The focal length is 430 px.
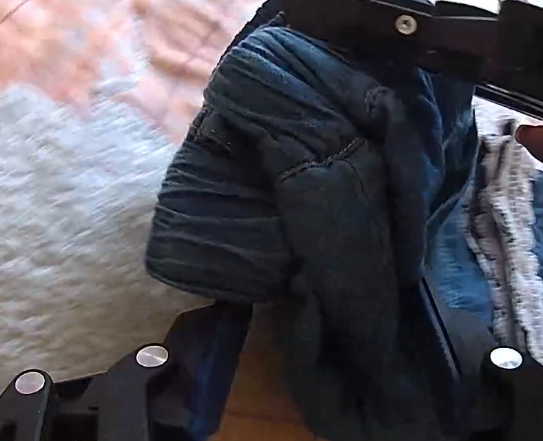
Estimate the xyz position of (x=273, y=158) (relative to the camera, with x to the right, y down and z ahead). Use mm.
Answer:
(0, -14, 99)

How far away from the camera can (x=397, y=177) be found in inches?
3.90

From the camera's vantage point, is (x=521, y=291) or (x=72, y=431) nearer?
(x=72, y=431)

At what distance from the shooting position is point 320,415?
127 mm

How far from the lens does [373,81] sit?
9.9cm

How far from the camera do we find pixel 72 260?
11.9 cm

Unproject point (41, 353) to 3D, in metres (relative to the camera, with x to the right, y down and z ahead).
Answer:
(-0.067, 0.040, 0.106)

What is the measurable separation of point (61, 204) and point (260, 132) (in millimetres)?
70

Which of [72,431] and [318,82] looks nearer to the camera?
[72,431]

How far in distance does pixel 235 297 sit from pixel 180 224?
0.02 m

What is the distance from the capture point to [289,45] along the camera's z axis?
0.10 meters

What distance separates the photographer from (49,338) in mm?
108

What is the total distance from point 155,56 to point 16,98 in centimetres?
7.3

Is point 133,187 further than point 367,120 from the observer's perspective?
Yes

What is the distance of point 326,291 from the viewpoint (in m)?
0.10

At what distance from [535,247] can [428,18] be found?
9.70 inches

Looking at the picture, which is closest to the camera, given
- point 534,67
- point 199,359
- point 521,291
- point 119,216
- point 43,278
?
point 534,67

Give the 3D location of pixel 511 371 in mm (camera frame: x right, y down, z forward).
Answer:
(45, 31, 69)

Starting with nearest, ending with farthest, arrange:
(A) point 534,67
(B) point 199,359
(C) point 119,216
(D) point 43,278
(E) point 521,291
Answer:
(A) point 534,67 < (B) point 199,359 < (D) point 43,278 < (C) point 119,216 < (E) point 521,291

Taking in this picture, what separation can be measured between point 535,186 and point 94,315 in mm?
317

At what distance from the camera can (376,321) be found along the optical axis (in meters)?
0.11

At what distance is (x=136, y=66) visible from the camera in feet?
0.54

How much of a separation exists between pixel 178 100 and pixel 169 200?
84 mm
